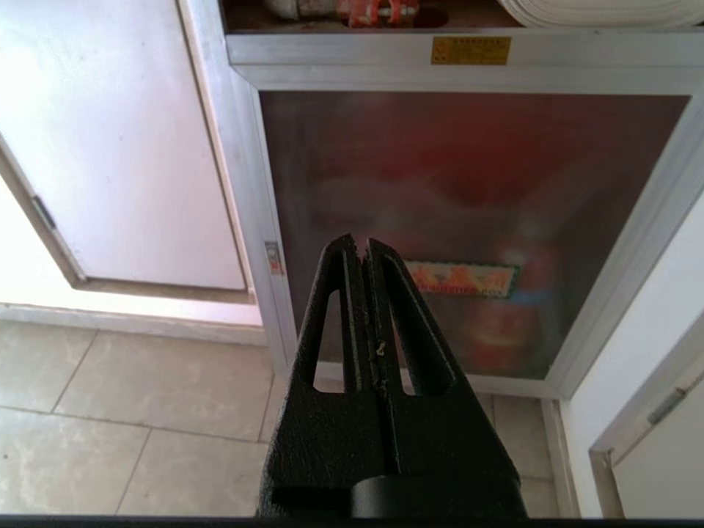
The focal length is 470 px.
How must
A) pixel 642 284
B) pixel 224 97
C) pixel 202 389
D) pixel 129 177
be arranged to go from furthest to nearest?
pixel 202 389 > pixel 129 177 > pixel 642 284 > pixel 224 97

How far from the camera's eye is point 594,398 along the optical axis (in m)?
0.972

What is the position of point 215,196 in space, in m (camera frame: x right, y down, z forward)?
(-0.317, -0.158, 1.083)

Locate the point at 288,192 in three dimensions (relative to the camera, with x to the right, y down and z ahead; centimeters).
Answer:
(-10.7, -11.9, 78.3)

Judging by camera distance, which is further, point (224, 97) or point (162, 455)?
point (162, 455)

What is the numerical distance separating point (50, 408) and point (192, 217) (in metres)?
0.695

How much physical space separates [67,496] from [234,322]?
1.924 ft

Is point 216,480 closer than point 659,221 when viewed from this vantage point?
No

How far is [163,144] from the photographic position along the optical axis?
0.994 m

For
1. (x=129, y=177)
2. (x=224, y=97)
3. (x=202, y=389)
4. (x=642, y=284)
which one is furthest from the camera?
(x=202, y=389)

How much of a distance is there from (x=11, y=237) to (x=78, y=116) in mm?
478

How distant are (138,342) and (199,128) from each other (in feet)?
2.547

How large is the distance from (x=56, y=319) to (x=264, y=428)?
0.771 m

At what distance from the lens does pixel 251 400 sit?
1.290m

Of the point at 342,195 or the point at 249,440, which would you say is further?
the point at 249,440

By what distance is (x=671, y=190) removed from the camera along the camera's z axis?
2.287 ft

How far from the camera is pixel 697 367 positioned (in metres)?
0.702

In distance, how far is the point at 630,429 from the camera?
854 millimetres

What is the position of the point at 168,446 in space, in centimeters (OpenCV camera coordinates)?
(-47.4, 46.9, 119.8)

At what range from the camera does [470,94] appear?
2.091 feet

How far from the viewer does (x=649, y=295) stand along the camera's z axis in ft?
2.631

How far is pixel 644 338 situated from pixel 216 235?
2.986 ft

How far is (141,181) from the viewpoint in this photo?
107.0cm
